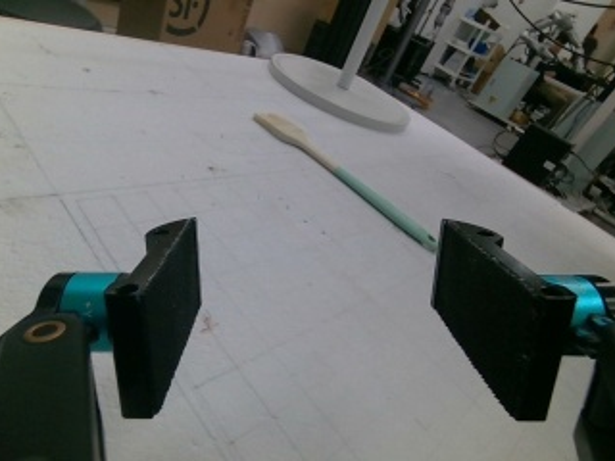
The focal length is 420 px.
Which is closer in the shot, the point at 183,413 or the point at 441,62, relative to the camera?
the point at 183,413

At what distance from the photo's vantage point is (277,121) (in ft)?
1.304

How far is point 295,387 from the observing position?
17.4 centimetres

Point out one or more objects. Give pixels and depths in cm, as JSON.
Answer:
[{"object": "brush", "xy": [341, 173], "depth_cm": 35.8}]

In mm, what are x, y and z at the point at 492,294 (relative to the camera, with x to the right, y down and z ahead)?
(36, 13, 85)

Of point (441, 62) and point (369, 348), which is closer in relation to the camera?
point (369, 348)

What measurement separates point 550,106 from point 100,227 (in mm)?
4321

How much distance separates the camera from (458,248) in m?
0.099

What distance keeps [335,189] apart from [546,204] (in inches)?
14.02

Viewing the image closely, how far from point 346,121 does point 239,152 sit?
0.215 meters

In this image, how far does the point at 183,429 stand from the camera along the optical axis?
0.141 metres

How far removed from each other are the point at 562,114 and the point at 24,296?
13.515 ft

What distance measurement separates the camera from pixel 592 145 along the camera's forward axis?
3.156 m

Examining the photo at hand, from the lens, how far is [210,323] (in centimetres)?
18.2

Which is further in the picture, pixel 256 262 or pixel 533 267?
pixel 533 267

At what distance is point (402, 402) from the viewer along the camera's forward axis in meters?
0.192

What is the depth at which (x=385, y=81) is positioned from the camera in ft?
11.448

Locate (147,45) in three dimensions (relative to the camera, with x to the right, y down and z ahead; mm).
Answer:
(-175, -202, 441)
